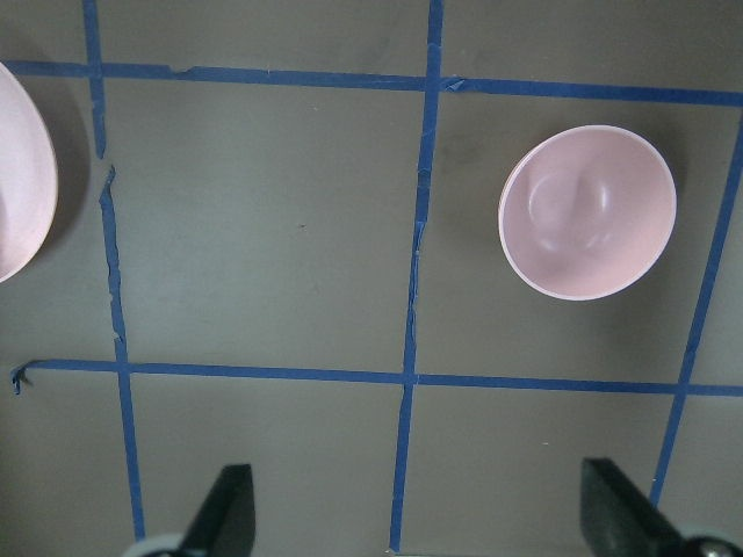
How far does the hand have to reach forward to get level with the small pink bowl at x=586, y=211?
26.0 cm
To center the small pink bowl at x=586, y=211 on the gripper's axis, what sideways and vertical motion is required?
right by 14.7 cm / up by 8.3 cm
